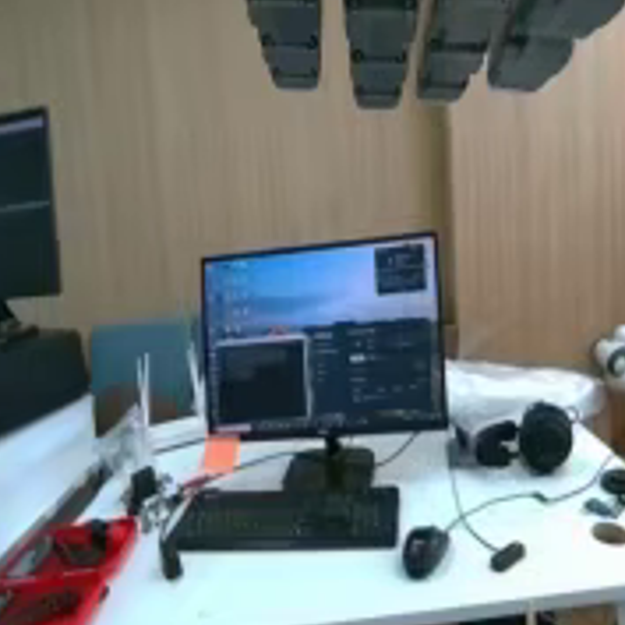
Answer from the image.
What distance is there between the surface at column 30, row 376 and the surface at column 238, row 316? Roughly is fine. Approximately 0.51 meters
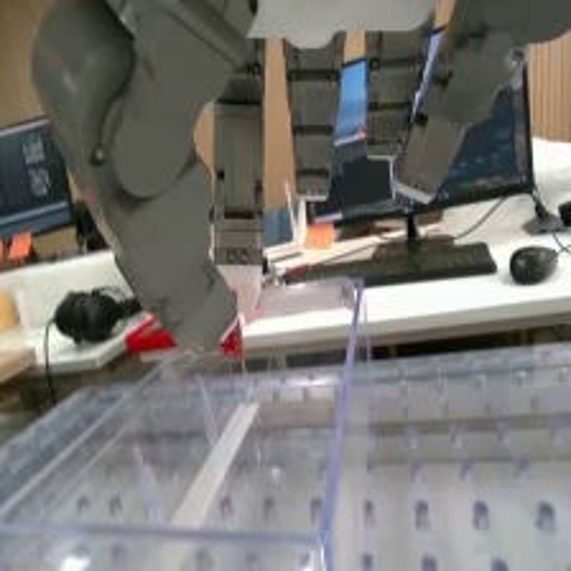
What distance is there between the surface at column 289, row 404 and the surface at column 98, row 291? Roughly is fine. Approximately 0.70 meters
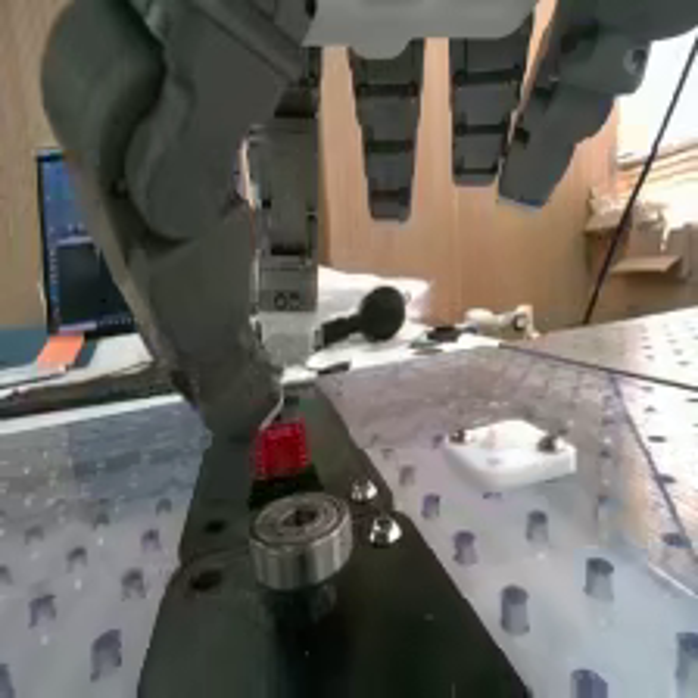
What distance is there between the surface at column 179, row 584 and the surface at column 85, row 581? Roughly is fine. Approximately 0.05 meters
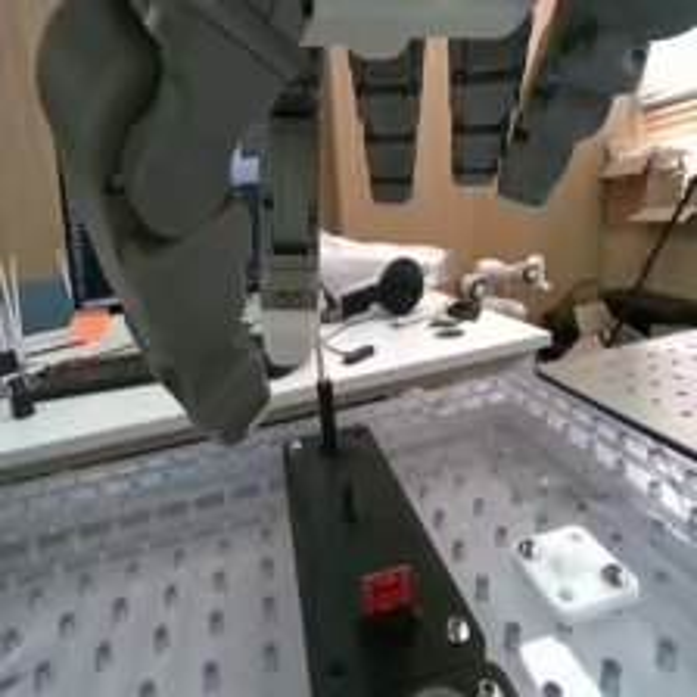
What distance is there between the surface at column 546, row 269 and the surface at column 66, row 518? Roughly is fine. Approximately 3.16 meters
